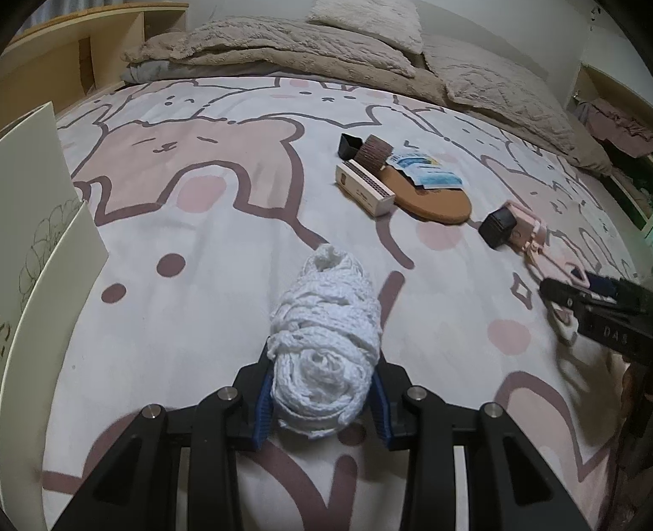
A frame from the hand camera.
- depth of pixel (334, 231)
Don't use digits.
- eighteen centimetres
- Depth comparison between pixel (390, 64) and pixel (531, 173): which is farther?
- pixel (390, 64)
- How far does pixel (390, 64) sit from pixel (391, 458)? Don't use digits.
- seventy-nine centimetres
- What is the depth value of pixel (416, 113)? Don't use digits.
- forty-three centimetres
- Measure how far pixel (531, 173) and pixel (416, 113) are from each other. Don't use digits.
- twenty-seven centimetres
